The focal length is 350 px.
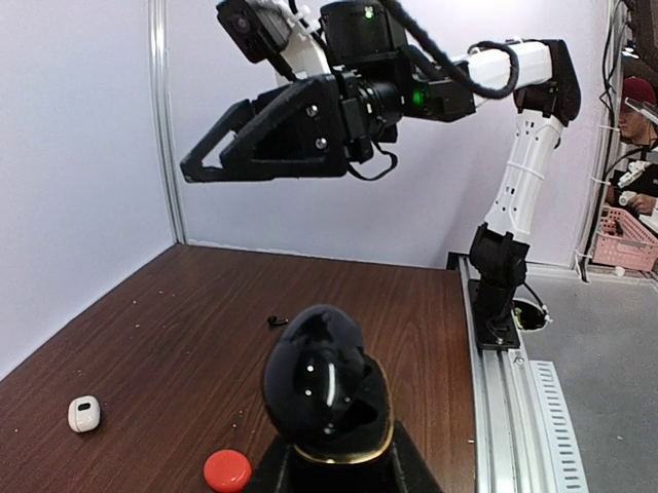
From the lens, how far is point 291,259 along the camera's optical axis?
752mm

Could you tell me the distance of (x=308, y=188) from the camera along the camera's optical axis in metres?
0.763

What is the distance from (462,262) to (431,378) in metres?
0.366

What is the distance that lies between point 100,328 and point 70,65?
51.9cm

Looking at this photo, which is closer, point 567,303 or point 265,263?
point 567,303

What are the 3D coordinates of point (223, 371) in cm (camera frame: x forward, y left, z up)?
(44.3, 15.8, -15.7)

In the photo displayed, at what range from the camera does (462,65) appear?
29.4 cm

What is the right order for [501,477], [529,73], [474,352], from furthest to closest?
[474,352], [529,73], [501,477]

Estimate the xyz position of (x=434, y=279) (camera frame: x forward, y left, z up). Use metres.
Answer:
(0.662, -0.190, -0.045)

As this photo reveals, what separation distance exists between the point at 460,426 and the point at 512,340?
0.600 feet

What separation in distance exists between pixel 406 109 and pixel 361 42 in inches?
3.02

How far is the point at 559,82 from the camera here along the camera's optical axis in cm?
35.5

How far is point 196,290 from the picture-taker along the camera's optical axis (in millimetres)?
638

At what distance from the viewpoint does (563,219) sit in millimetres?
642

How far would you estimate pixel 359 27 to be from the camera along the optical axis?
24.1 centimetres

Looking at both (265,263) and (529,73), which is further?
(265,263)

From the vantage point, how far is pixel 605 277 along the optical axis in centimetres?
63.4

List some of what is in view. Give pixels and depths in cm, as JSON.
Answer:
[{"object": "white case", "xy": [83, 413], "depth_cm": 32.0}, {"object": "black charging case", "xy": [327, 382], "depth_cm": 6.4}, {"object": "red case", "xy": [226, 470], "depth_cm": 28.7}]
